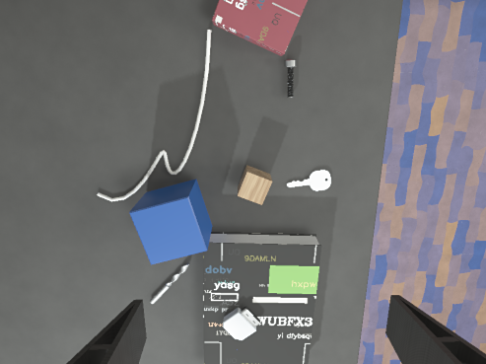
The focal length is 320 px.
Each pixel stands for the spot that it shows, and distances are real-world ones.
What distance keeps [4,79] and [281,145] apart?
307 mm

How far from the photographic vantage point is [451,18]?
94.7 cm

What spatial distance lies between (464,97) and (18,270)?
3.966 feet

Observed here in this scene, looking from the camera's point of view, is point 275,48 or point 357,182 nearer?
point 275,48

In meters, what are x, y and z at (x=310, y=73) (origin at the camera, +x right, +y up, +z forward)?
(0.072, 0.116, 0.349)

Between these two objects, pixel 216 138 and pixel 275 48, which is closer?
pixel 275 48

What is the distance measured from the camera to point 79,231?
1.323 feet

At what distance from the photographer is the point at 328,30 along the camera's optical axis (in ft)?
1.105

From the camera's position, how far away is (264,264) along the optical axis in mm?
386

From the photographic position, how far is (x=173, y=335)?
45.2 centimetres

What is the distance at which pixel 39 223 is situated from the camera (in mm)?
400

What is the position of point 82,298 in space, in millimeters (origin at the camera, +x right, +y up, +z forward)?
(-212, -155, 433)

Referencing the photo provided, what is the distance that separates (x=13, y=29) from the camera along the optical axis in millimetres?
336

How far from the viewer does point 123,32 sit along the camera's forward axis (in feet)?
1.104

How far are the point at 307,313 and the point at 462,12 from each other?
3.324 ft

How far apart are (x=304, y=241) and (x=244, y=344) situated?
0.159 m

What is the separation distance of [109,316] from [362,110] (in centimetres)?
41.6

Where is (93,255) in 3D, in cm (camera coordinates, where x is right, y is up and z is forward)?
(-19.0, -9.4, 41.4)

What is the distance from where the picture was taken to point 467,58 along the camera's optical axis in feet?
3.211

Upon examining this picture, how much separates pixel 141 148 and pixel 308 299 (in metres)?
0.272
